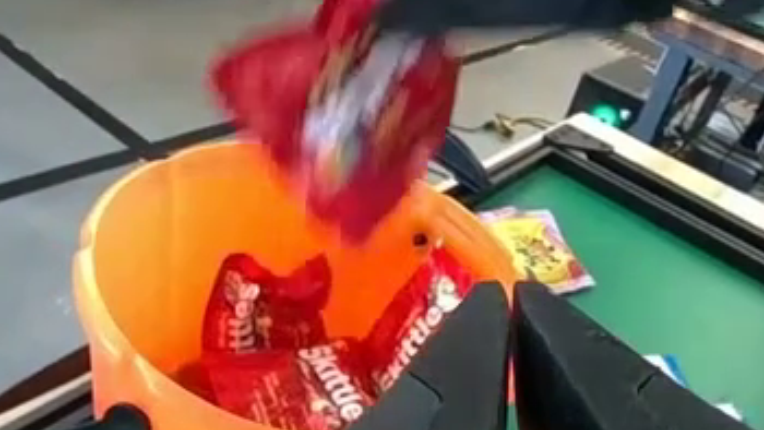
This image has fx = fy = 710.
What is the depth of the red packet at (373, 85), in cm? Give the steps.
Real span ≈ 6.6 cm
Opposite edges: (275, 161), (435, 39)
Apparent span = √((435 - 275)² + (161 - 39)²) = 201 px
Distance from the camera = focal length × real span / apparent span = 710 × 6.6 / 201 = 23.3 cm
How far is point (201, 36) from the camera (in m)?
2.933
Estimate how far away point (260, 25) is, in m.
3.206
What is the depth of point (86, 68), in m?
2.428
